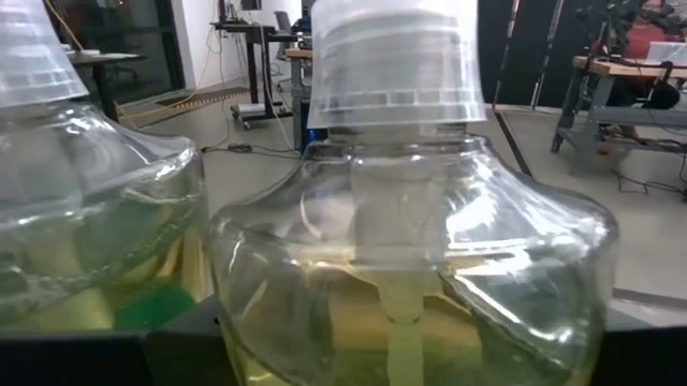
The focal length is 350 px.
How far off is the point at 645,186 from whoever took this picture?
A. 8.5 feet B. 37.6 feet C. 17.9 feet
A.
how far away is the point at 133,74 from the camera in this shot
A. 13.4 feet B. 22.8 feet
A.
Which sits closer to the camera, the point at 280,61 or the point at 658,63, in this frame?
A. the point at 658,63 B. the point at 280,61
A.
How far into the scene is the point at 651,103, counting from the camera?
A. 13.2 feet B. 8.3 feet
B.
